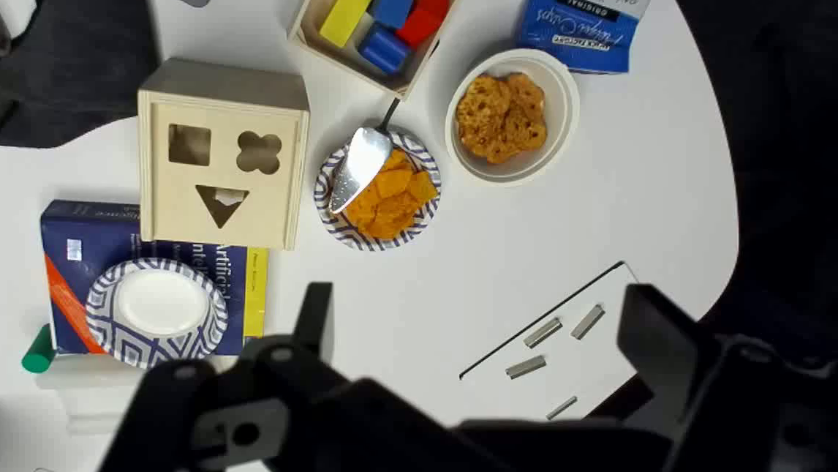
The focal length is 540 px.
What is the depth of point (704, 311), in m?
0.848
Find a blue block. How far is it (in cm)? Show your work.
Position in the image: (390, 6)
Endpoints: (373, 1), (408, 14)
Apparent size = √((408 - 373)² + (14 - 1)²) = 37 px
Physical size ≈ 3.6 cm
Distance = focal length × physical size / apparent size = 540 × 3.6 / 37 = 52.5 cm
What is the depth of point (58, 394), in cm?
73.6
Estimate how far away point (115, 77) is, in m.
0.530
